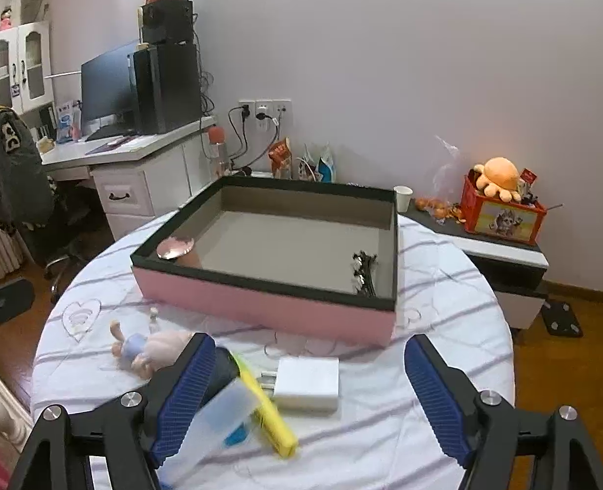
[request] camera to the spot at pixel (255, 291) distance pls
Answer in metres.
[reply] roughly 0.27 m
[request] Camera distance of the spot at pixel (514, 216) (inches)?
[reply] roughly 37 in
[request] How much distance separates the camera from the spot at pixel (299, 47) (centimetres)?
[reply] roughly 106 cm
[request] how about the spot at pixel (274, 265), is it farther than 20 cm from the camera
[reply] yes
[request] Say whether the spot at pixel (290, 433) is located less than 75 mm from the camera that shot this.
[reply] no
